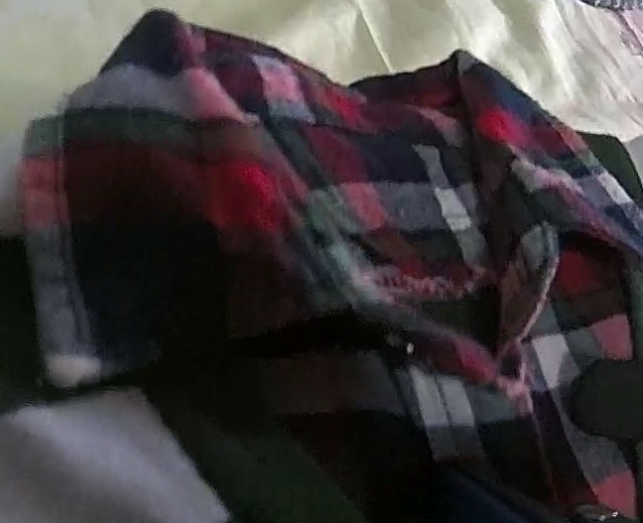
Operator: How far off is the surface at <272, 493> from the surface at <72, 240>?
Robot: Looks like 56 mm.
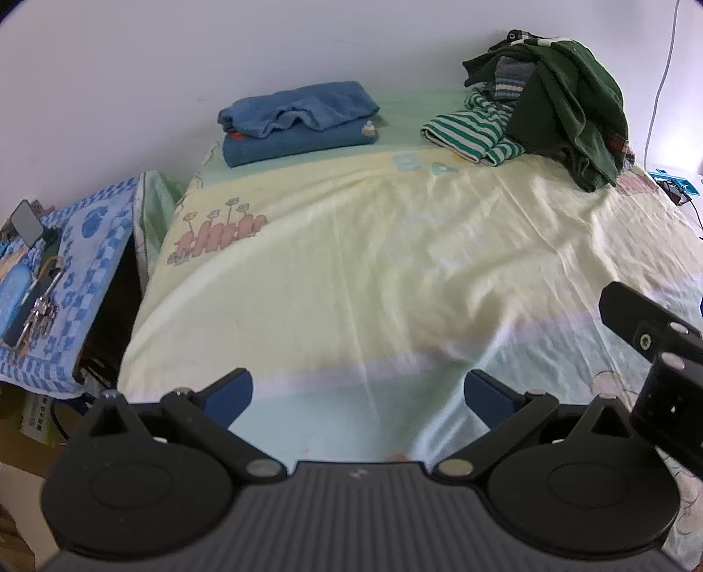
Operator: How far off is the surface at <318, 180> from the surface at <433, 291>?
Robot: Looks like 221 mm.
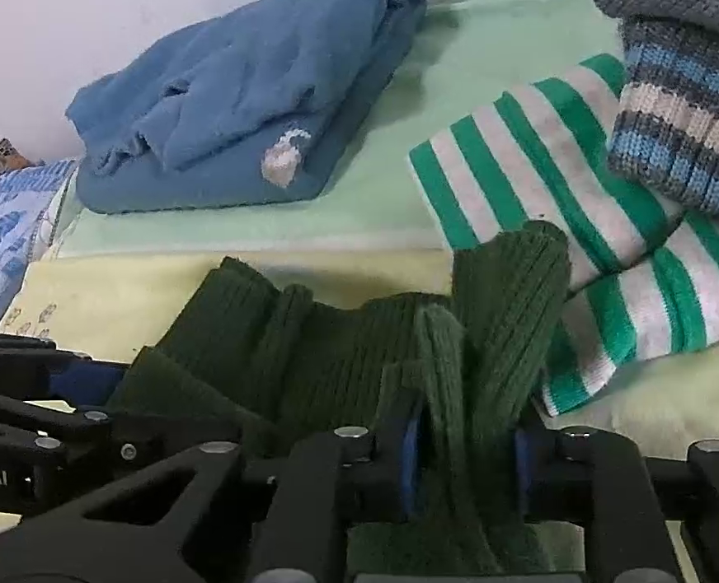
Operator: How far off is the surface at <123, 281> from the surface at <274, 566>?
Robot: Looks like 313 mm.
